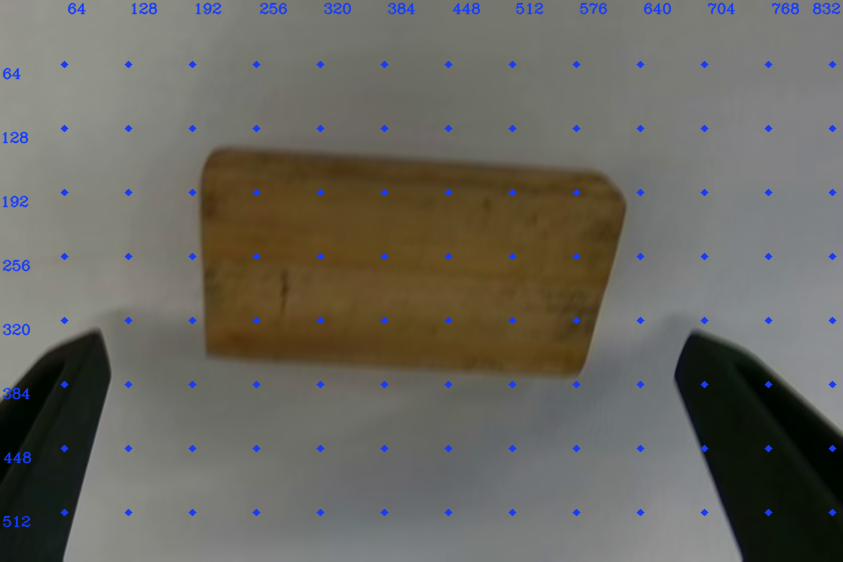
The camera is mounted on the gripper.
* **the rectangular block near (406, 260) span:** 6 cm
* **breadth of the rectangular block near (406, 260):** 3 cm
